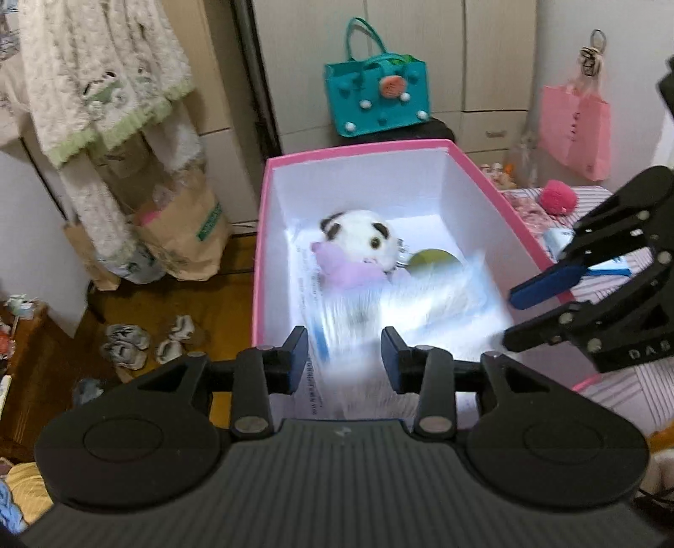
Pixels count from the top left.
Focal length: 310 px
> What's the camera depth reading for the pink box at pixel [263, 235]? (Unit: meters)
0.243
> Is point [85, 302] nearer to the camera than point [353, 116], or the other way round?
point [353, 116]
> For point [86, 357] and point [301, 17], which is farther from the camera?
point [86, 357]
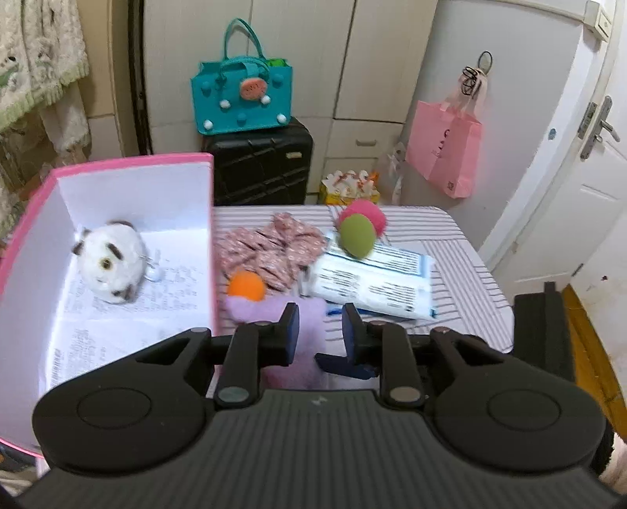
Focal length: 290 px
> What's the camera depth reading for the white plush at pixel [112, 260]? (Unit: meters)
0.227
> Is the wipes pack at pixel [376, 282] nearer to the camera than point [432, 93], or the other way round?
wipes pack at pixel [376, 282]
> For the orange ball at pixel [246, 285] and the green ball at pixel [357, 237], which is farther from the camera?
green ball
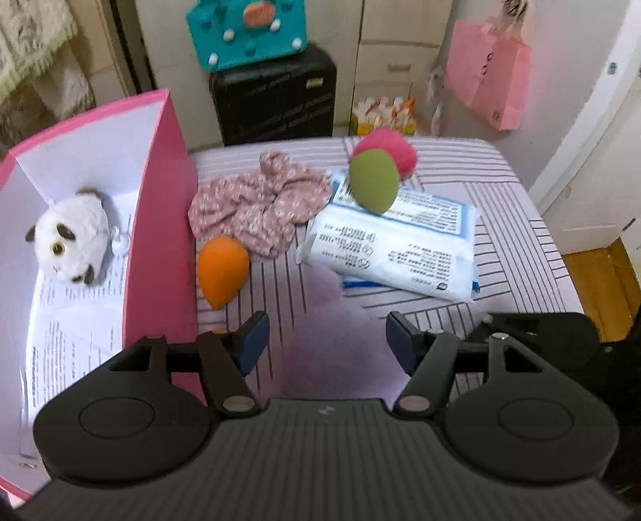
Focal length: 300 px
> What's the camera depth reading for the teal bag at pixel [248, 31]? (Unit: meters)
0.607
> Is the pink bag at pixel [488, 83] nearer to the camera than the white wipes pack at pixel [400, 240], or the other way round?
white wipes pack
> For the orange sponge at pixel [222, 276] and point [140, 470], which is farther from the camera?
orange sponge at pixel [222, 276]
